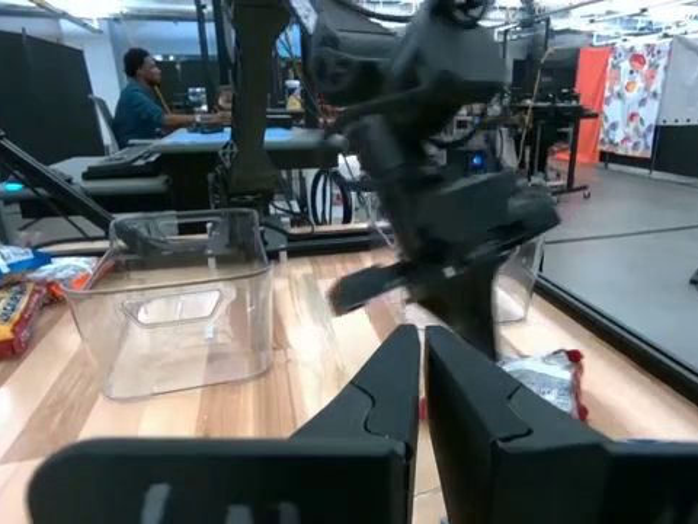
What is the distance between the camera and the point at (591,35)?
Options: 5065 millimetres | 9846 millimetres
5065 millimetres
How far is the point at (410,35) from the point at (519,42)?
Options: 542 millimetres | 4873 millimetres | 2343 millimetres | 1127 millimetres
4873 millimetres
From the camera's point of view, is the point at (226,239) more than 300 millimetres away?
Options: No | Yes
Yes
Given the point at (410,35) and the point at (95,262), return the one closer to the camera.
Options: the point at (410,35) | the point at (95,262)
the point at (410,35)
How far is the point at (624,92) to the point at (591,35)?
Options: 770 millimetres | 1298 millimetres
770 millimetres
Please report the distance between the lens and the point at (128,189).
Options: 1059 millimetres | 2198 millimetres
1059 millimetres
